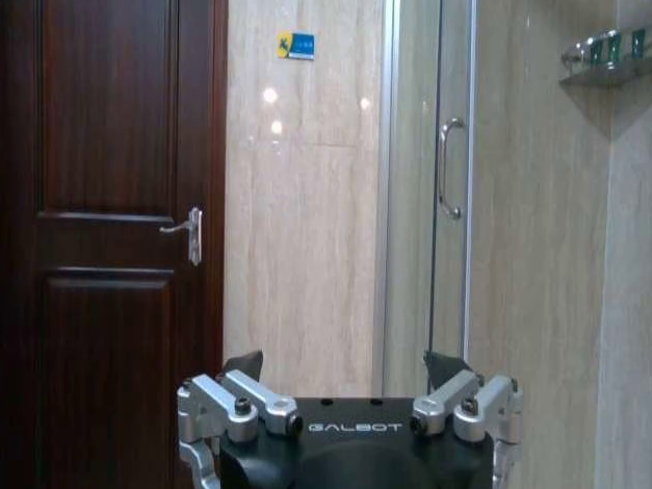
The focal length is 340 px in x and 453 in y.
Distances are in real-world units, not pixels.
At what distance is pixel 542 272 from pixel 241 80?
1.210m

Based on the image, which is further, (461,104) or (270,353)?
(270,353)

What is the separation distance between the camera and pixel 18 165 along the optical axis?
3.658ft

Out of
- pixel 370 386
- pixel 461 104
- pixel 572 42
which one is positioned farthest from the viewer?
pixel 572 42

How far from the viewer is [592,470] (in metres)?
1.264

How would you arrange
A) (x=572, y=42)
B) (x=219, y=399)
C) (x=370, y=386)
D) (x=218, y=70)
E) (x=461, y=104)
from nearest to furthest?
1. (x=219, y=399)
2. (x=461, y=104)
3. (x=218, y=70)
4. (x=370, y=386)
5. (x=572, y=42)

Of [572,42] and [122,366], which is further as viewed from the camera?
[572,42]

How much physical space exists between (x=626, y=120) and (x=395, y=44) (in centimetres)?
85.6

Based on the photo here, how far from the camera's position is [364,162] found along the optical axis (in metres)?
1.168

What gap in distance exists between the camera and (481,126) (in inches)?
47.30

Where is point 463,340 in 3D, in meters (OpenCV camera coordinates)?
(0.293, 0.154, 0.723)

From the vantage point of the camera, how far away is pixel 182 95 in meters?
1.174

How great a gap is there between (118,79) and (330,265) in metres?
0.866

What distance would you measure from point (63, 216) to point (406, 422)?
136.6 centimetres

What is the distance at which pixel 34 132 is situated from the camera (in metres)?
1.120

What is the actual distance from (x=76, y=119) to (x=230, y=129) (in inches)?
20.95

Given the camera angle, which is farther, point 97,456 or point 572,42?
point 572,42

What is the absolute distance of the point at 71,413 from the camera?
1153mm

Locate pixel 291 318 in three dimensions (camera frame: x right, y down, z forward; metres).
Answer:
(-0.118, 0.188, 1.140)

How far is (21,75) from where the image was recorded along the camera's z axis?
3.652ft

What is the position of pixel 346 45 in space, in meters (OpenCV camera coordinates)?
(0.069, -0.509, 1.156)

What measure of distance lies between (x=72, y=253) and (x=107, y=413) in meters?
0.433

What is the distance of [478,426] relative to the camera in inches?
4.95
